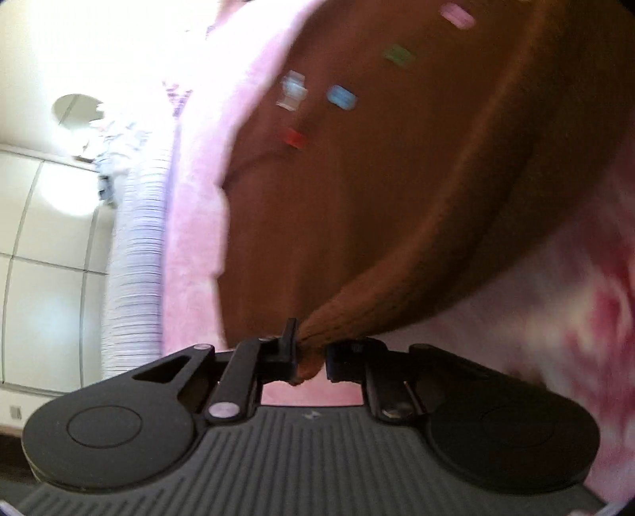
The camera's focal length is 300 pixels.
Operator: Which has more distance from the camera: the surface at 93,209 or the surface at 183,279?
Robot: the surface at 93,209
Operator: Which has more distance from the camera: the surface at 270,280 or the surface at 549,381?
Robot: the surface at 270,280
Operator: Which has more distance from the camera: the surface at 269,343 or the surface at 115,65?
Robot: the surface at 115,65
Operator: So how far away from us is the surface at 331,212 in this picture?
Robot: roughly 22.1 centimetres
Operator: Calculate the distance from the surface at 331,212 to the surface at 93,209.
Robot: roughly 197.8 centimetres
Operator: How far off is the surface at 269,343 from the surface at 549,381?
Robot: roughly 13.0 centimetres
